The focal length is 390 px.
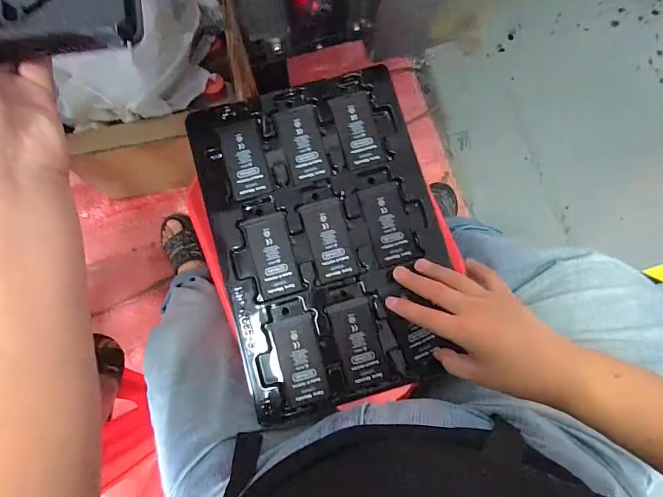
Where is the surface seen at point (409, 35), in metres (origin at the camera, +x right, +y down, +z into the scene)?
(0.200, -0.548, 0.996)

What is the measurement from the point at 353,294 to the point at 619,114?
3.385 ft

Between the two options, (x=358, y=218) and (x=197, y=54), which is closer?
(x=358, y=218)

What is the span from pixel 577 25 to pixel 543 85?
20.3cm

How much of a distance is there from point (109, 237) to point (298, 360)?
2.480ft

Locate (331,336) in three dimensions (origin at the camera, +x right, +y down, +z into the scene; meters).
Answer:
(0.000, 0.088, 0.388)

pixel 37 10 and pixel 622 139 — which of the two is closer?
pixel 37 10

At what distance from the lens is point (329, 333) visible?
0.388m

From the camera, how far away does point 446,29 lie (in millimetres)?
1042

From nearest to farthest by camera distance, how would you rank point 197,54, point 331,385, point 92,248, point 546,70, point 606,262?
point 331,385, point 606,262, point 197,54, point 92,248, point 546,70

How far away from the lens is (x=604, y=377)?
0.273 meters

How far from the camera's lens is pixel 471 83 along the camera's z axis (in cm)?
103.6

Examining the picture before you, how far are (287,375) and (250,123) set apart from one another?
0.868ft

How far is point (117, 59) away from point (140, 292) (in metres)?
0.535

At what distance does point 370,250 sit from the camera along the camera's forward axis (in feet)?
1.320

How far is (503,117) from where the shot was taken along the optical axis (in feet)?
3.319

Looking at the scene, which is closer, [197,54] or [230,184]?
[230,184]

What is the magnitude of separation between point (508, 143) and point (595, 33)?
40.6cm

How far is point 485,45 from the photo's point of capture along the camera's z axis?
3.427ft

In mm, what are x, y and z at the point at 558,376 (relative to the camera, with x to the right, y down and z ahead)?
(168, 95, 288)

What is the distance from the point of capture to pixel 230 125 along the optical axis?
414 mm

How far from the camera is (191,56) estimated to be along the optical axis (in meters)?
0.689

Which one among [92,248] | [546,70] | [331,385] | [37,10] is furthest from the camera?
[546,70]
